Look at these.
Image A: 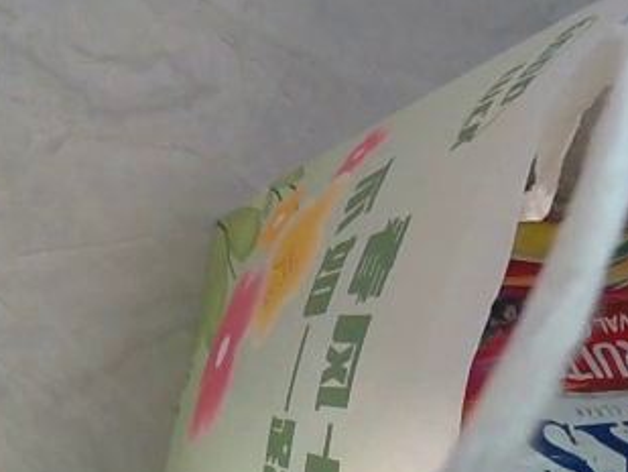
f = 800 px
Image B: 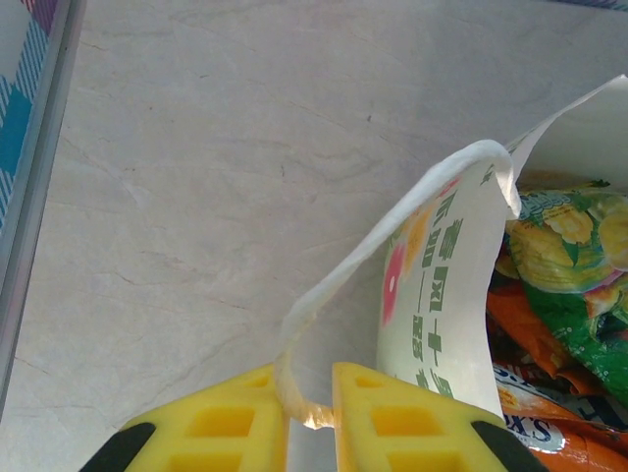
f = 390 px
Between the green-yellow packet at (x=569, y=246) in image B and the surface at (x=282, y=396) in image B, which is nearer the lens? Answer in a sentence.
The surface at (x=282, y=396) in image B is closer to the camera.

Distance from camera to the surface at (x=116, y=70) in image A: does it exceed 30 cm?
yep

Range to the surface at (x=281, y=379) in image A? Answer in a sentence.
The depth is 18.1 cm.

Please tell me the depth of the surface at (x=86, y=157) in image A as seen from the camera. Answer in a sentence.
It's 36.1 cm away.

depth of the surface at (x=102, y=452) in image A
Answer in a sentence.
It's about 33.5 cm away.

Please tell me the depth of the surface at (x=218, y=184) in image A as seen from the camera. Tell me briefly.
Somewhere near 38.8 cm.

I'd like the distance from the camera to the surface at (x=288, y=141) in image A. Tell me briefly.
About 41.0 cm.

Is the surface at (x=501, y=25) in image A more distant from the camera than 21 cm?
yep

